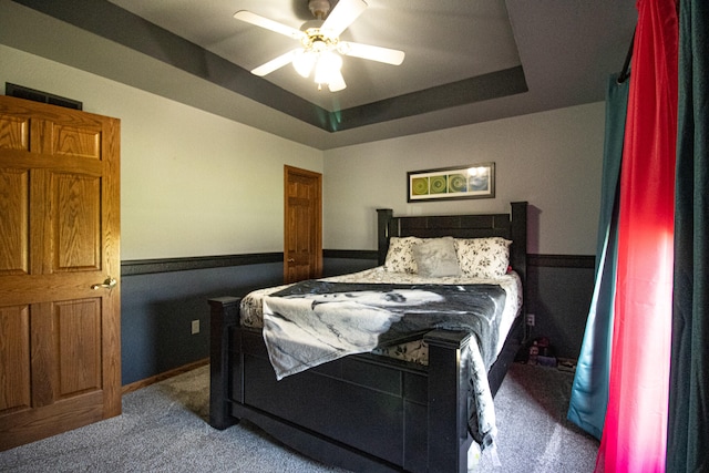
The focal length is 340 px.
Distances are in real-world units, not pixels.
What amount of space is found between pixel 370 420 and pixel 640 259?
1.29 m

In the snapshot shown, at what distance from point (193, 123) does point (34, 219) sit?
5.17ft

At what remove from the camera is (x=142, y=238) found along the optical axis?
283 cm

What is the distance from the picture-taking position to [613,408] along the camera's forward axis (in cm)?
156

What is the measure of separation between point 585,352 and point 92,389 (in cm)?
312

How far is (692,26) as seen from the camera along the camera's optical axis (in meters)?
0.78

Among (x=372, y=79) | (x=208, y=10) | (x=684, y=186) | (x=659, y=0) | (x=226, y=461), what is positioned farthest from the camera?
(x=372, y=79)

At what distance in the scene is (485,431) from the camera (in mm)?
1365

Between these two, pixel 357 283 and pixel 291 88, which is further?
pixel 291 88

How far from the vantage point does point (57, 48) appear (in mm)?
2180

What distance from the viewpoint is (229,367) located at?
6.96 ft

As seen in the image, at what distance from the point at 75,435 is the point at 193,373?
0.99 metres

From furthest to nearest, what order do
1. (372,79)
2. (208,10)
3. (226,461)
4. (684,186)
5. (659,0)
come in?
(372,79), (208,10), (226,461), (659,0), (684,186)

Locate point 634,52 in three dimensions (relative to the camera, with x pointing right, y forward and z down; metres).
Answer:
(1.18, 1.44, -0.78)

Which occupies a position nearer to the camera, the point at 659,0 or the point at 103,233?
the point at 659,0

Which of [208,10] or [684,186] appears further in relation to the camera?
[208,10]

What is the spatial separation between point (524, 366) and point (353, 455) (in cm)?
224

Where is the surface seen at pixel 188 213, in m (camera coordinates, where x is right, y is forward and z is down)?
(-1.55, 3.20, -0.22)

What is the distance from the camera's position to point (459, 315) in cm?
158

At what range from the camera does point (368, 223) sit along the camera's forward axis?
4.47 metres

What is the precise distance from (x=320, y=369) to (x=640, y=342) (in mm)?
1350

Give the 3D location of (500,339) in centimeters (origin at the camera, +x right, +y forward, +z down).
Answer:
(88, 206, 62)

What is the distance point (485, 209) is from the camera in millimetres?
3678
